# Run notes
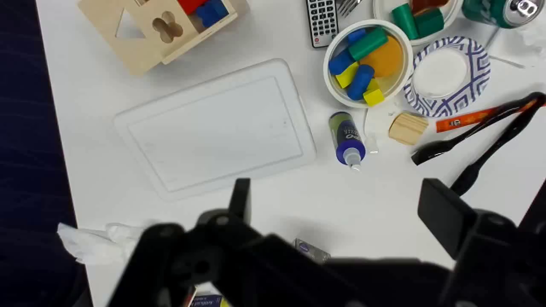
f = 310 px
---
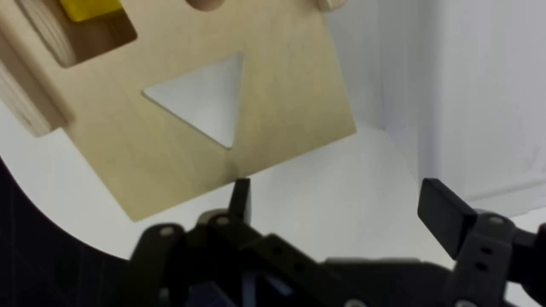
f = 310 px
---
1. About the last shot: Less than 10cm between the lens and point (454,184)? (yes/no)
No
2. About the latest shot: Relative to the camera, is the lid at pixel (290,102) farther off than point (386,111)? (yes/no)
No
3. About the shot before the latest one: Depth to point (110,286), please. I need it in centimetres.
94.9
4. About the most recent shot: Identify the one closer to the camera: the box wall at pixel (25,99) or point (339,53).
box wall at pixel (25,99)
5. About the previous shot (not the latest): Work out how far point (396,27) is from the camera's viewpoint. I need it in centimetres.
49.6
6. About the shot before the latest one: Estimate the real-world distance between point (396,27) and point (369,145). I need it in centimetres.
24.9
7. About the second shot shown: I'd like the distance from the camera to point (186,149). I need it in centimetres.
16.1
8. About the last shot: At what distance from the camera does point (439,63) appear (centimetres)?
17.6
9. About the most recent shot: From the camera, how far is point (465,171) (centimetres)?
22.5
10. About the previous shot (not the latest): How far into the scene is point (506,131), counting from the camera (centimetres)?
64.2
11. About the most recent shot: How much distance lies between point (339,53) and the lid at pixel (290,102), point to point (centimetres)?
13.6
